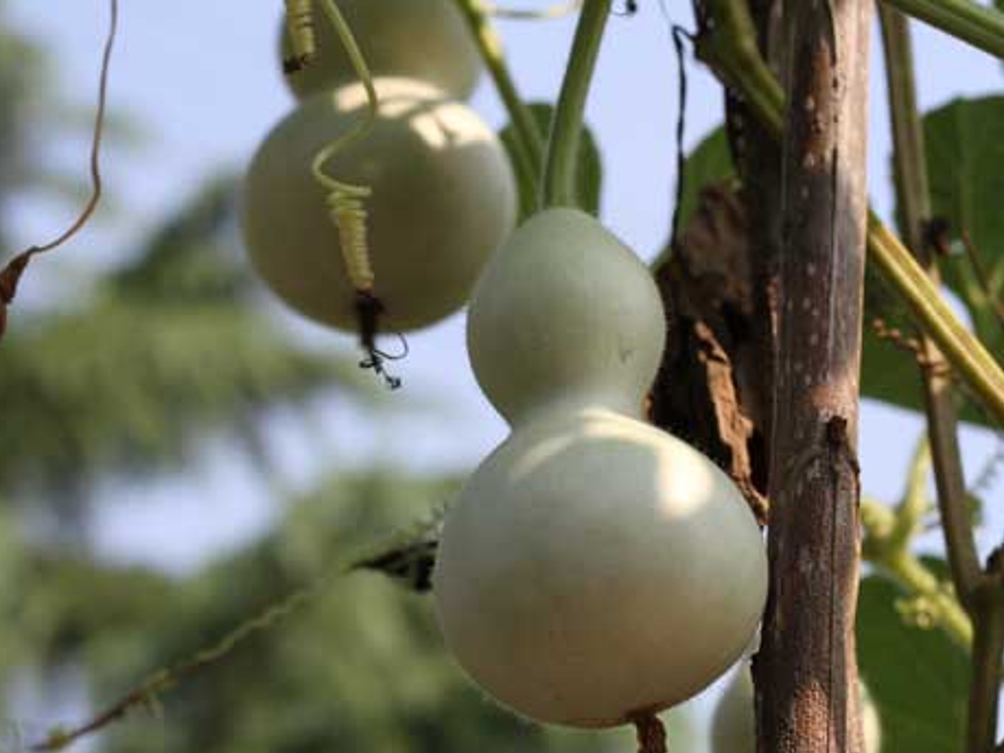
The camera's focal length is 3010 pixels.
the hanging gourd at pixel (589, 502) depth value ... 69.4cm
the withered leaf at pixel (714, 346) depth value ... 82.9cm
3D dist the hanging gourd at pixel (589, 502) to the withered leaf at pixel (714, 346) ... 14.7cm
